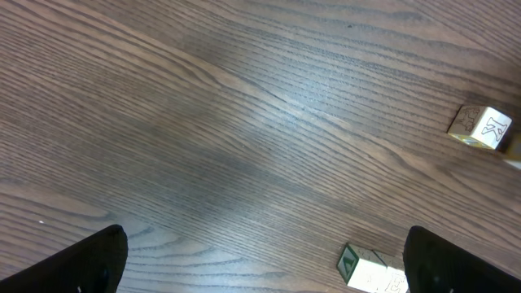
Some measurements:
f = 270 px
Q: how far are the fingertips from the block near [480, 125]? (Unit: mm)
~249 mm

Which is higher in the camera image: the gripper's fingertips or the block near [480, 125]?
the block near [480, 125]

